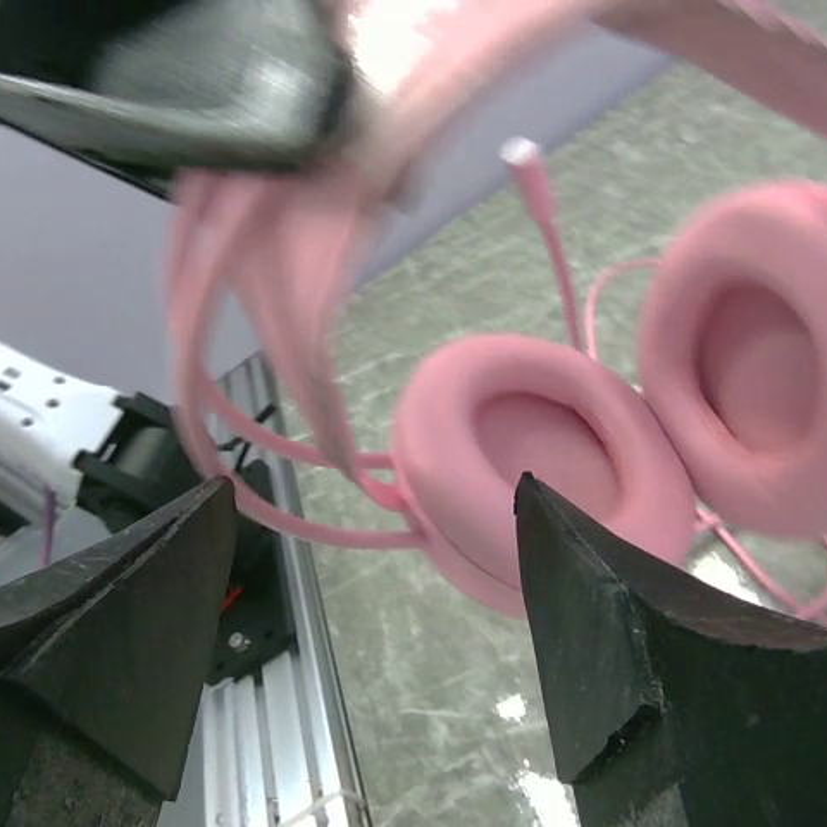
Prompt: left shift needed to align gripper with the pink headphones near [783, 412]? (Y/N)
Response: N

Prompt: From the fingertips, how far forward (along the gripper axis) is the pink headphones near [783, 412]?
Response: 4.1 cm

